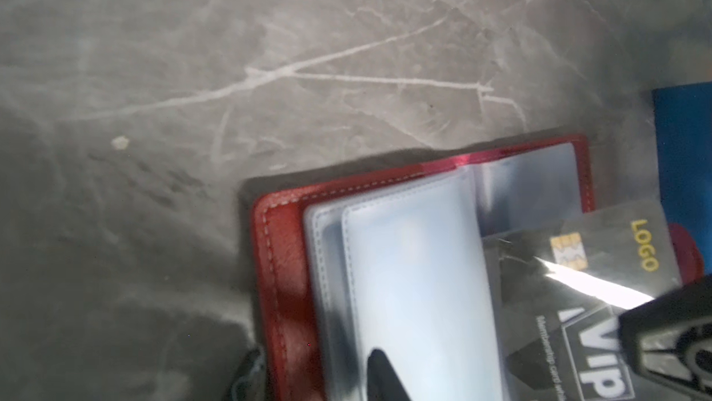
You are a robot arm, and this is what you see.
Prompt: The dark VIP credit card located at (581, 341) sideways from the fingers: how far?
(A) 82 millimeters left
(B) 82 millimeters right
Response: B

Prompt: Calculate the tool-frame translation, excluding approach, that aligns the gripper with the red cover located at (283, 270).
Response: 11 millimeters left; 18 millimeters up

Prompt: What distance is the blue tray located at (687, 163) from the camera at?
(A) 211 millimeters
(B) 75 millimeters
(C) 106 millimeters
(D) 149 millimeters
Response: A

Prompt: Check: the blue tray located at (687, 163) lies to the left of the end effector?
(A) Yes
(B) No
Response: B

